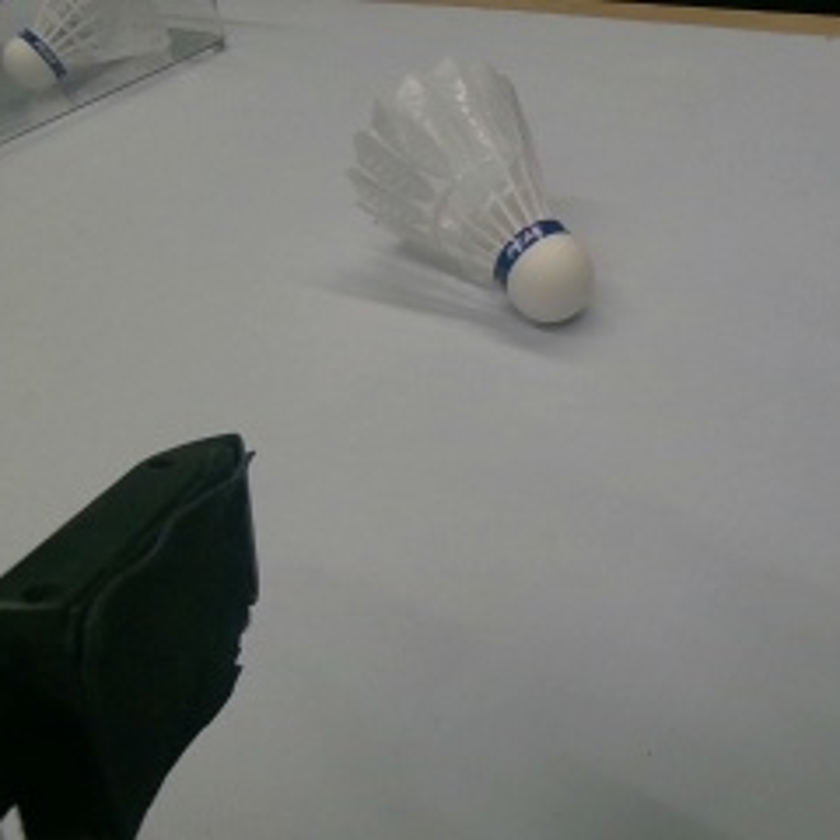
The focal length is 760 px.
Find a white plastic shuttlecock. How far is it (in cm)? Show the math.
Location: (446, 176)
Endpoints: (401, 237), (539, 175)
Size in pixels = sqrt((539 - 401)**2 + (237 - 175)**2) = 151 px
True size ~ 4.7 cm
Depth = focal length * true size / size in pixels = 760 * 4.7 / 151 = 23.7 cm
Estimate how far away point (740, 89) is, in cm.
34.0
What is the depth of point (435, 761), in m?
0.135
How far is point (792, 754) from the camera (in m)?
0.131
